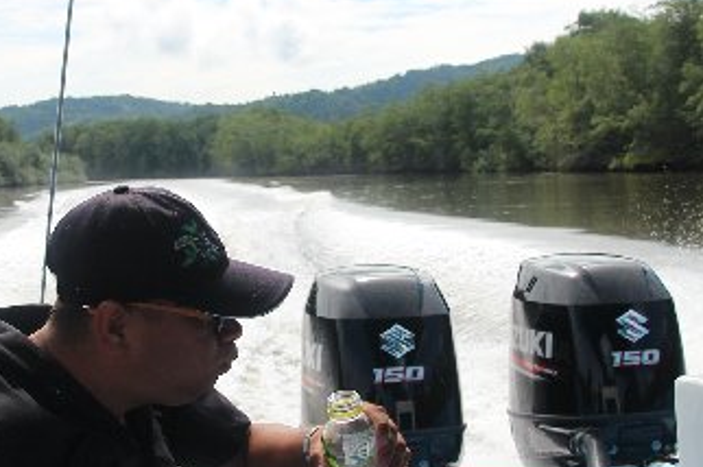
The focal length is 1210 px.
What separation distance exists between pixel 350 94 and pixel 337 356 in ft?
69.5

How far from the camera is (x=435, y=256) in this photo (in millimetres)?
7316

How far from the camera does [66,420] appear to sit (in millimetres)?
1363

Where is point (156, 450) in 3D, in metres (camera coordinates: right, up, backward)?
(-0.26, -0.29, -1.62)

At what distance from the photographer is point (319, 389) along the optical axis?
3.37m

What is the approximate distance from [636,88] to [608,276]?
1946 cm

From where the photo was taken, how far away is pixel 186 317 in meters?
1.48

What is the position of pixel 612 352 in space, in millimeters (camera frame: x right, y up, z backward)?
(686, -314, -3224)

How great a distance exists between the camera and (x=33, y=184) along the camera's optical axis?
32.3 feet

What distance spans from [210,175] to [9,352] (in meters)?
12.1

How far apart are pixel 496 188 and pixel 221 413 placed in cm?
1570

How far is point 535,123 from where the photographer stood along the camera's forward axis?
22995mm

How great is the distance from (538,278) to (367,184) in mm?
12059

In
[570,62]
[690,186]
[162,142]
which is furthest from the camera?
[570,62]

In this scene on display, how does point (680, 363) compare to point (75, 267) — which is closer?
point (75, 267)

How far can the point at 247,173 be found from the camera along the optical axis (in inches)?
599

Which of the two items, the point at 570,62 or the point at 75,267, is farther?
the point at 570,62

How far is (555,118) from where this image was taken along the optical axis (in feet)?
75.2

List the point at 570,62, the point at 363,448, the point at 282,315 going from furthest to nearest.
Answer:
1. the point at 570,62
2. the point at 282,315
3. the point at 363,448

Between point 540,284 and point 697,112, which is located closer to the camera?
point 540,284

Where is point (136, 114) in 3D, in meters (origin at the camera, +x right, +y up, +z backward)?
(-1.75, 0.96, -9.77)

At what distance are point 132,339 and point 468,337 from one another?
14.2 feet

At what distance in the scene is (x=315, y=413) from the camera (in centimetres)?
346
